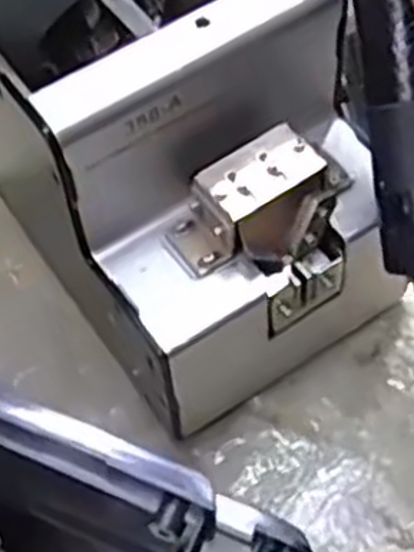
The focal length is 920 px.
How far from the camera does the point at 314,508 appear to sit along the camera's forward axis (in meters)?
0.372

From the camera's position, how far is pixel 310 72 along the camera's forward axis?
36.7cm

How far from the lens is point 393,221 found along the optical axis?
338mm

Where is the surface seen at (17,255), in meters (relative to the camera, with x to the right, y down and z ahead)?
(-0.092, -0.010, 0.444)

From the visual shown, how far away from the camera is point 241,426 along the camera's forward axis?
0.396 m

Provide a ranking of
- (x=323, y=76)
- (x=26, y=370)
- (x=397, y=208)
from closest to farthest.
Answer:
(x=397, y=208), (x=323, y=76), (x=26, y=370)

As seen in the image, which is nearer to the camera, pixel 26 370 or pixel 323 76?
pixel 323 76

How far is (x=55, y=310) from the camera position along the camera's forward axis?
428mm

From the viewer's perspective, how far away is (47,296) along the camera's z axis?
433 millimetres

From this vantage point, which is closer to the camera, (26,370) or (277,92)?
(277,92)

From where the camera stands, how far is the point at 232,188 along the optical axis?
33.7cm

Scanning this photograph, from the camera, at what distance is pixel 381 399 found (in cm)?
40.3

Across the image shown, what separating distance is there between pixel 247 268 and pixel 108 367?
97mm

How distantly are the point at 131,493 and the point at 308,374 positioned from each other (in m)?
0.179

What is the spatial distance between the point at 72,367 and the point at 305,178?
14.1 centimetres

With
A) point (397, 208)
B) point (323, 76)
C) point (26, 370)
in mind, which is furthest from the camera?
point (26, 370)

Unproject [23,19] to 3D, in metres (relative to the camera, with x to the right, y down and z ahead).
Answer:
(-0.074, -0.103, 0.364)

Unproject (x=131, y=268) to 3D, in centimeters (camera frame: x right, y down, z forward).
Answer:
(-2.9, -0.3, 34.7)

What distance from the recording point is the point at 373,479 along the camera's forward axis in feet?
1.245

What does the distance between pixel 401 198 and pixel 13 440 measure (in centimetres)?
16.5

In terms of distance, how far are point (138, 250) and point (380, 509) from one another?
14.2cm

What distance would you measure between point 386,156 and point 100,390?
15.9 cm
